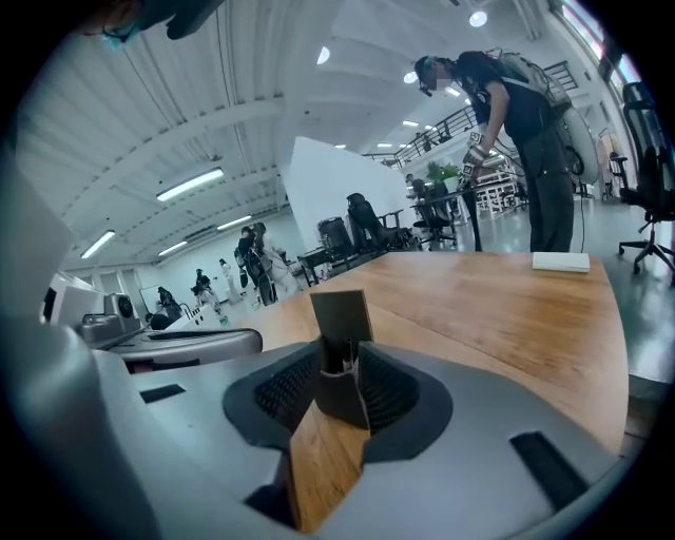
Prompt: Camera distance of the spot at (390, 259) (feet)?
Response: 2.8

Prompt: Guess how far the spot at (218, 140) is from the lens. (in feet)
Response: 5.2

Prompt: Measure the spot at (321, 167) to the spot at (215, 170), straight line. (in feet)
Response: 8.0

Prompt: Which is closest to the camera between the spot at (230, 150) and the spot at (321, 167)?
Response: spot at (230, 150)

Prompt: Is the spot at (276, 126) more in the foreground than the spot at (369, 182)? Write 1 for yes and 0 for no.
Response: 1

